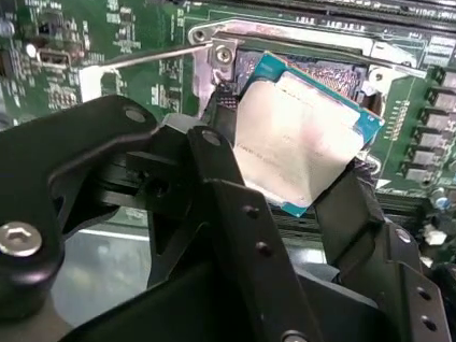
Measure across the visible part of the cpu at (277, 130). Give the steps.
True size ≈ 4.1 cm
Endpoints: (237, 107), (342, 169)
Size in pixels = sqrt((342 - 237)^2 + (169 - 107)^2) = 122 px
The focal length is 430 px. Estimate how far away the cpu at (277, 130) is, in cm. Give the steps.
Depth = focal length * true size / size in pixels = 430 * 4.1 / 122 = 14.5 cm
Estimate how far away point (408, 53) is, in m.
0.19
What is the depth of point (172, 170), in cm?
10.4
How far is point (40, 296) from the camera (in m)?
0.06
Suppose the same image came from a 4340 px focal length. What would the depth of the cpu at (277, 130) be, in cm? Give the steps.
Depth = focal length * true size / size in pixels = 4340 * 4.1 / 122 = 145.9 cm
